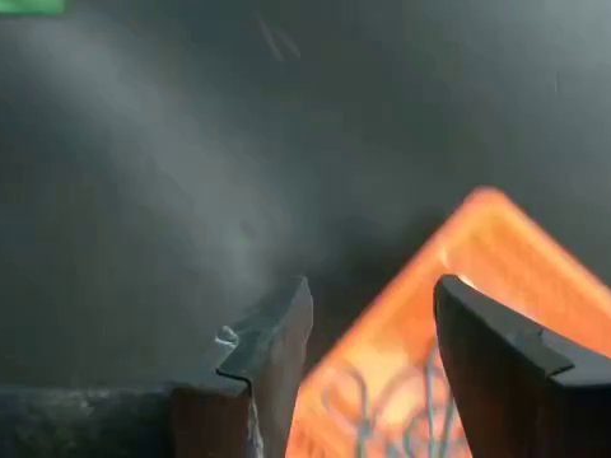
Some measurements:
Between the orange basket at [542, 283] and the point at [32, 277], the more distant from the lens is the point at [32, 277].
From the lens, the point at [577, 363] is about 5.9 cm away.
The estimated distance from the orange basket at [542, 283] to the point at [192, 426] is 21.6 cm.
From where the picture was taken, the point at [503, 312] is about 7.8 cm away.
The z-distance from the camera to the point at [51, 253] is 25.3 cm.
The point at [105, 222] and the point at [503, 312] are 23.3 cm apart.
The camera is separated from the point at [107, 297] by 24.6 cm.
